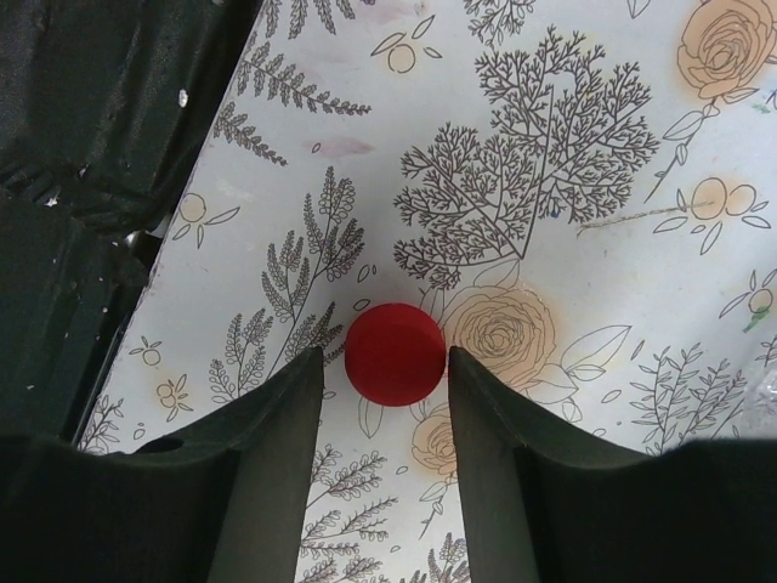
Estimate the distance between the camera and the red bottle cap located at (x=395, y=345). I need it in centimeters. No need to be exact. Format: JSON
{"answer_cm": 14}
